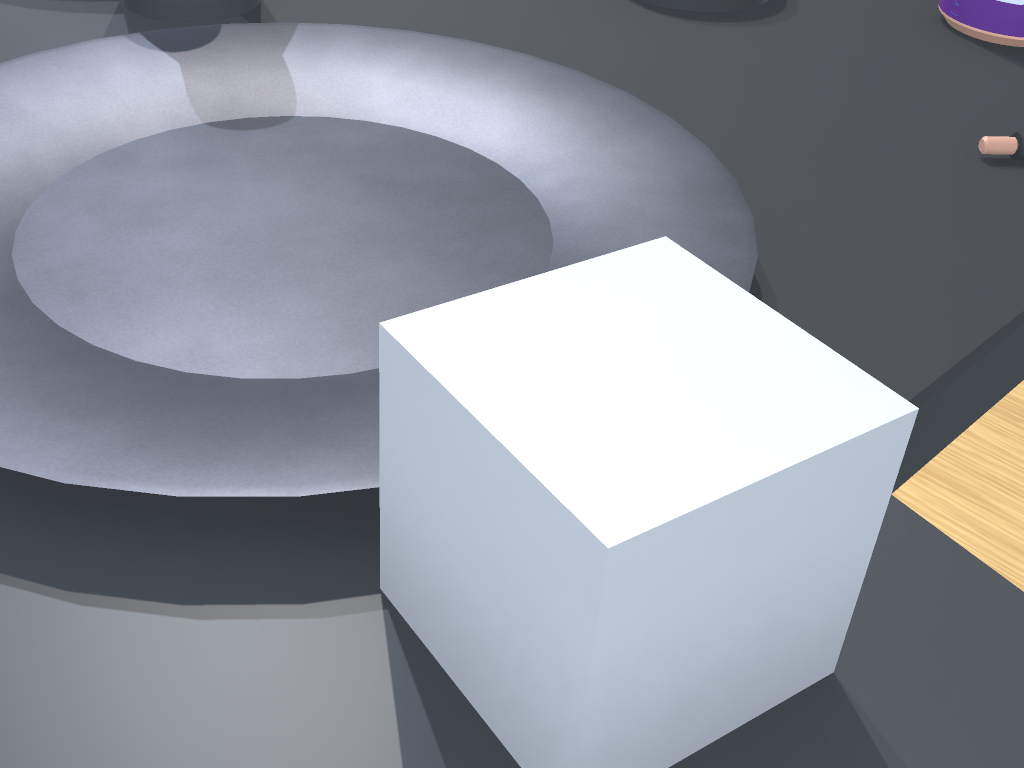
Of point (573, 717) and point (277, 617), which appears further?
point (277, 617)

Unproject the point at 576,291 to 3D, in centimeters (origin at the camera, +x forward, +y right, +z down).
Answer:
(19.5, 1.0, -1.5)

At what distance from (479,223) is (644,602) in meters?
0.178

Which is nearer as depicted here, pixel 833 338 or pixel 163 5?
pixel 833 338

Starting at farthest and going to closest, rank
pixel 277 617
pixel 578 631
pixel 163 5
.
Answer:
1. pixel 163 5
2. pixel 277 617
3. pixel 578 631

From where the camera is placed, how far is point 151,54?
37.6 centimetres

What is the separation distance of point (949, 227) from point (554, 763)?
226mm

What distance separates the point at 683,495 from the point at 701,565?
0.040 feet

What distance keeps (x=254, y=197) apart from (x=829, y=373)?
0.190 m

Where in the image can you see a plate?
(293,233)

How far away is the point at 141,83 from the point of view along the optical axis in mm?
364

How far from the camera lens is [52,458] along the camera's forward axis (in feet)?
0.719

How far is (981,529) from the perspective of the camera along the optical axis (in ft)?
3.817

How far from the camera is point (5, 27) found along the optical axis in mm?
421

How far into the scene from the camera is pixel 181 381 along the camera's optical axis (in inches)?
9.98

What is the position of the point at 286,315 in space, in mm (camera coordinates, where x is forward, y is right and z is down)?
(280, -52, -16)

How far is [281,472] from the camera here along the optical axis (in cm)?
22.0

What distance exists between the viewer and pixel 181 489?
0.214m
